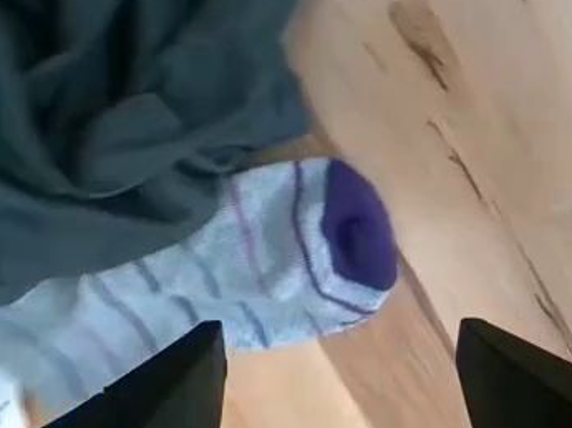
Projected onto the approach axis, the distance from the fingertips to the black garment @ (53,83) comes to 5.6 centimetres.
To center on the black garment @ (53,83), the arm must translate left.
